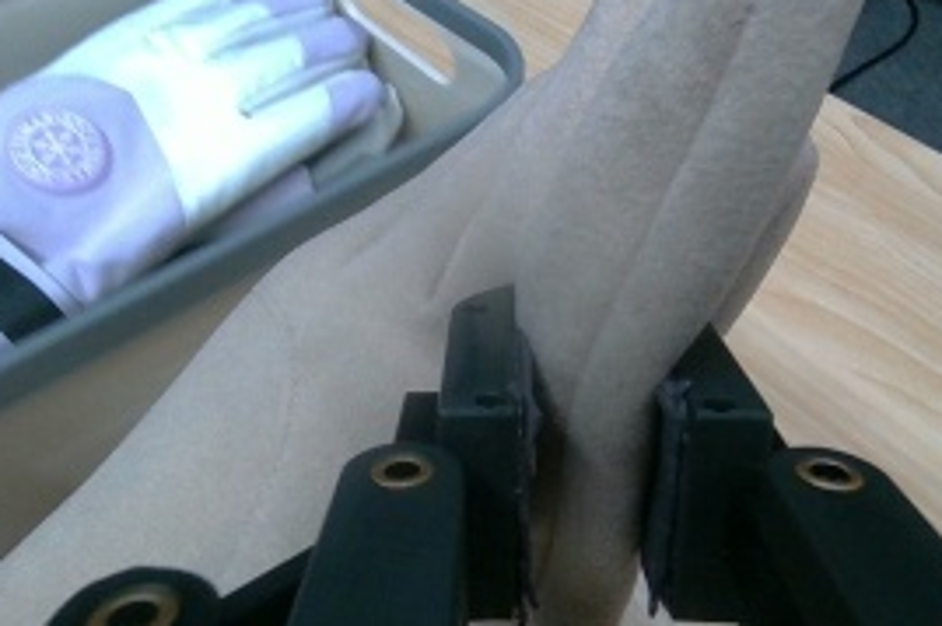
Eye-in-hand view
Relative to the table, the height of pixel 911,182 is 0.0 centimeters.
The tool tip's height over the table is 14.6 centimeters.
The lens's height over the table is 23.9 centimeters.
